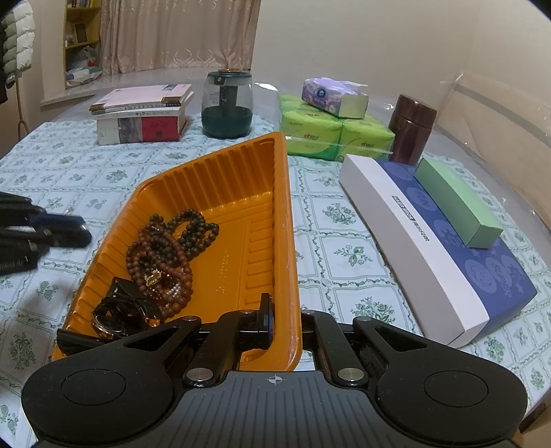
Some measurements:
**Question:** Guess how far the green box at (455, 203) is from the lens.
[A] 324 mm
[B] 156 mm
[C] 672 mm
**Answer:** [A]

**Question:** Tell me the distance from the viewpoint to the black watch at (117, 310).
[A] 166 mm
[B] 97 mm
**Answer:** [A]

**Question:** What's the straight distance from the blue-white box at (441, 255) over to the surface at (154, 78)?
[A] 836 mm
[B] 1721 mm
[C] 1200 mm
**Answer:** [B]

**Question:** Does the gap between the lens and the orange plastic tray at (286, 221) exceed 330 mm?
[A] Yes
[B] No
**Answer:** [B]

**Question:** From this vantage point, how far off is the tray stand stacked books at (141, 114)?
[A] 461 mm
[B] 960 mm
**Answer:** [A]

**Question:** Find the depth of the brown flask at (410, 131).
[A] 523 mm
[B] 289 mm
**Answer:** [A]

